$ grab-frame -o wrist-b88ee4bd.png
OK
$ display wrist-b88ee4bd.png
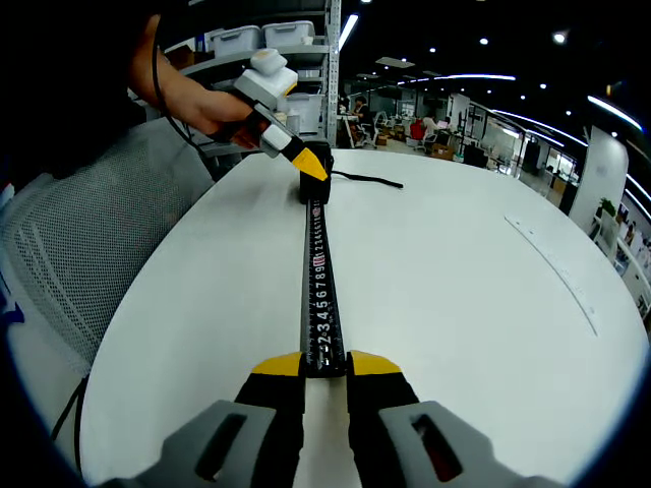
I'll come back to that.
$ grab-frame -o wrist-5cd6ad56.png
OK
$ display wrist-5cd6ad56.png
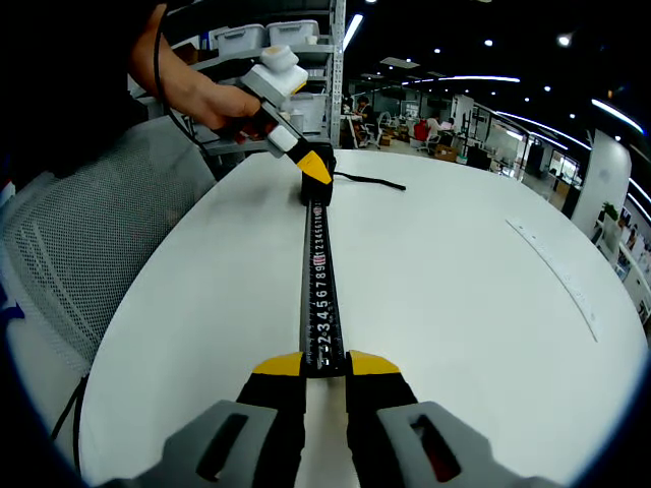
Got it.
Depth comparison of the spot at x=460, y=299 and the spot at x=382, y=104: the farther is the spot at x=382, y=104.
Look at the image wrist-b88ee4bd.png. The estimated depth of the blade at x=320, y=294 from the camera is 15.8 centimetres.
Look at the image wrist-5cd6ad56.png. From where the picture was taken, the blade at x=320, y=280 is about 17.3 centimetres away.
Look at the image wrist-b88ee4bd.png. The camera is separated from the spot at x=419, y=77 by 435.5 centimetres.
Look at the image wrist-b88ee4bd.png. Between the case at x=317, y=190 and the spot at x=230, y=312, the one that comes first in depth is the spot at x=230, y=312.
